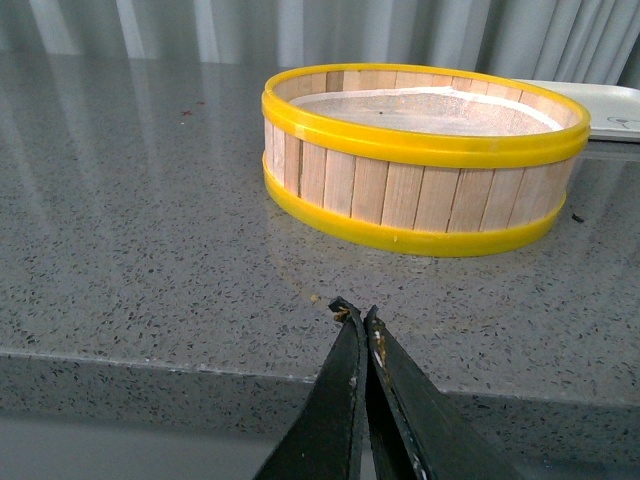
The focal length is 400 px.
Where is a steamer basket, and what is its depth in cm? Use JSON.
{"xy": [387, 189], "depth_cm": 20.9}
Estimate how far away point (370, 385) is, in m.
0.083
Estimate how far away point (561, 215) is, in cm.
27.7
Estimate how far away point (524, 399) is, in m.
0.150
